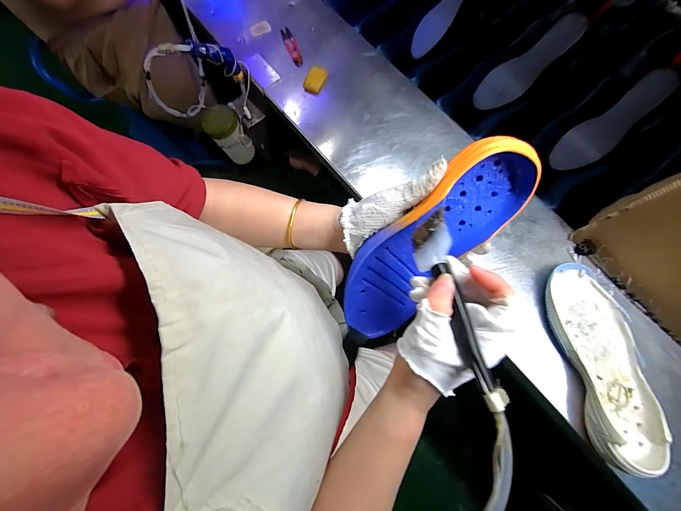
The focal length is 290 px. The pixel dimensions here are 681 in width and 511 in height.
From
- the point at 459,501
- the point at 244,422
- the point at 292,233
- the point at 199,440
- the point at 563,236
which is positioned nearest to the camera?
the point at 199,440

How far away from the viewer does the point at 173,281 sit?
0.550 ft

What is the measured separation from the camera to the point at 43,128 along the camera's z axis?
175 mm

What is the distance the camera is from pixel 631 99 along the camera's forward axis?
21.10 inches

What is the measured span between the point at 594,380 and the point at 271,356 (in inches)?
19.43

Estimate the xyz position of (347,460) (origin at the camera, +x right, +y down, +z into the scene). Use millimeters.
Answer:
(6, 181, 261)

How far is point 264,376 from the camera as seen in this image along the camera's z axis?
194mm

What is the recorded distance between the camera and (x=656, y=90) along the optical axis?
52.5cm

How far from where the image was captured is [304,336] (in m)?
0.24

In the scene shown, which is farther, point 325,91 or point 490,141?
point 325,91

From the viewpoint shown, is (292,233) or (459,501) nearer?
(292,233)

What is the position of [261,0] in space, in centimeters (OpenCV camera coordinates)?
(-17.9, -57.8, 66.8)

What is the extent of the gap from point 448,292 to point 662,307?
0.46 meters

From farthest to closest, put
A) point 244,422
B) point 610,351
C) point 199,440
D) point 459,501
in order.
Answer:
1. point 459,501
2. point 610,351
3. point 244,422
4. point 199,440

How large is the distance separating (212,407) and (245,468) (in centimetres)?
4.2

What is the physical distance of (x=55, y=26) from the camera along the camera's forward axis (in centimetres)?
68.8

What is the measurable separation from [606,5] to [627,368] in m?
0.77

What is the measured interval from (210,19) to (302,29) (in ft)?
0.74

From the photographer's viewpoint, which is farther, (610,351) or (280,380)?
(610,351)

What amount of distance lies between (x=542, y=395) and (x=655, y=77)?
59.7 centimetres

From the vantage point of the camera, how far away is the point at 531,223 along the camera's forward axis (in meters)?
0.52

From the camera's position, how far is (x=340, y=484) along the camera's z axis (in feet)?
0.84

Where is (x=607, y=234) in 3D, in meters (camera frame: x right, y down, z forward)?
(0.404, -0.033, 0.446)
